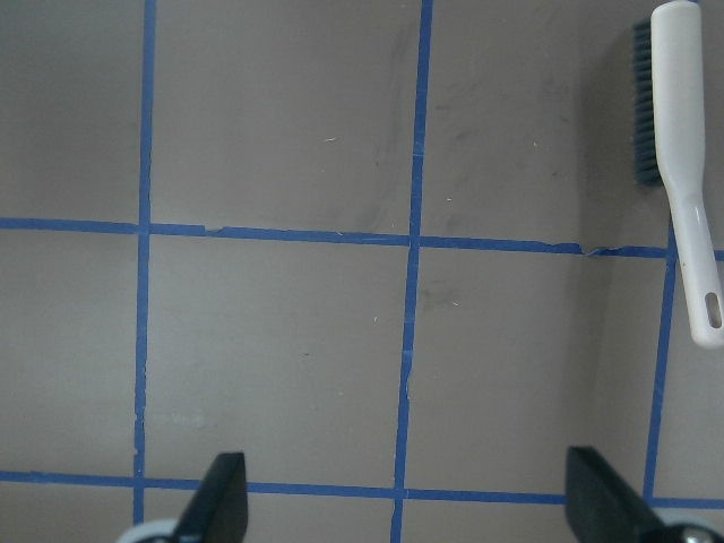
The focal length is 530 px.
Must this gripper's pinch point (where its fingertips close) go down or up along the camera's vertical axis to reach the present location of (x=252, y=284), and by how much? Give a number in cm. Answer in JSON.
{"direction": "up", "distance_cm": 4.8}

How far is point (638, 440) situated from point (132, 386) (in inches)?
18.71

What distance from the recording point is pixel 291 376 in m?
0.485

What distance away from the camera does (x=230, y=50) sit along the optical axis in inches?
18.17

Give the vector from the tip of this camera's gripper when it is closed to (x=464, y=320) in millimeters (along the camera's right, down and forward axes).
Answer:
(80, -14, 322)

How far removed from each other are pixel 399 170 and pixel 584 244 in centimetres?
18.1

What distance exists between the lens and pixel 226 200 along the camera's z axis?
0.472m

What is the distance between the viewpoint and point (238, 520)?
5.34 inches

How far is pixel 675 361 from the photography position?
488 mm

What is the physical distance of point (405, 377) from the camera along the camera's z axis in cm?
48.6

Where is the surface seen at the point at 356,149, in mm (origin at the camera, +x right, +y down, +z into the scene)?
(-6, -110, 470)

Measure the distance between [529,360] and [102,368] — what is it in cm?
39.5

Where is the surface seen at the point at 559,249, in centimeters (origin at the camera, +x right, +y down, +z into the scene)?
(17.8, -2.2, 47.8)

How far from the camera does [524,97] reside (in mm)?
467

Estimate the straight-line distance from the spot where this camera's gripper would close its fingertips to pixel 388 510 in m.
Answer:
0.376

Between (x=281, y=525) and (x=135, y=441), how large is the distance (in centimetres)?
15.8

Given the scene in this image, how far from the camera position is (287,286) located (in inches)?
18.86

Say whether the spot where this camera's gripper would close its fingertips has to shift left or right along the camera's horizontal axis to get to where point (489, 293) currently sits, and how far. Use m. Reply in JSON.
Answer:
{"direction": "right", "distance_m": 0.103}

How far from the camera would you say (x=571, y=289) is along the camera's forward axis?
481mm

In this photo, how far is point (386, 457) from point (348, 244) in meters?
0.202

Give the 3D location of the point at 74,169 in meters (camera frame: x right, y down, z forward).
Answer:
(-0.259, -0.093, 0.469)

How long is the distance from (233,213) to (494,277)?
0.244m
